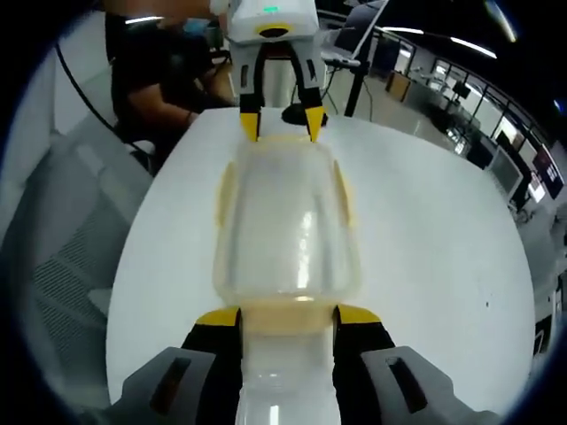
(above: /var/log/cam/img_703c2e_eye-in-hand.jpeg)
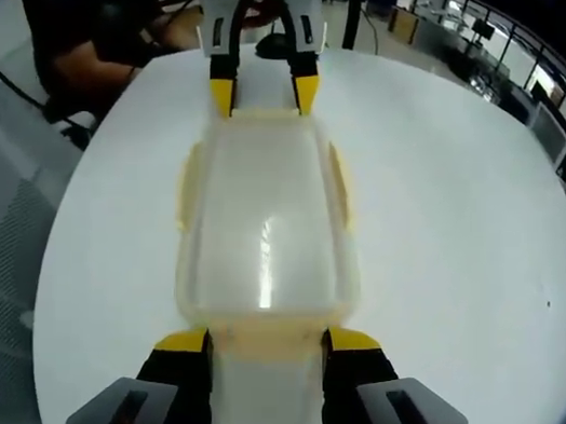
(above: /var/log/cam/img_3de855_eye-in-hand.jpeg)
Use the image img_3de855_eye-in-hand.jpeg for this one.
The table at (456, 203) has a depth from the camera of 18.2 cm.
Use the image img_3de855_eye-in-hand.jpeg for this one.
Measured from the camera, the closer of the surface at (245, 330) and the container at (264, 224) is the surface at (245, 330).
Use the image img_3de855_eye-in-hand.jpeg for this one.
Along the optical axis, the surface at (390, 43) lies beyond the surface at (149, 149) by 215.3 cm.
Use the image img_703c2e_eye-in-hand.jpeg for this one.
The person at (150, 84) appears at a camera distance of 38.2 cm.
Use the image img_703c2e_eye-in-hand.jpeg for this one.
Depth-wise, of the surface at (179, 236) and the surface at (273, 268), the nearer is the surface at (273, 268).
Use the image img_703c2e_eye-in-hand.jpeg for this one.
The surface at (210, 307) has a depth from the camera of 16.1 cm.
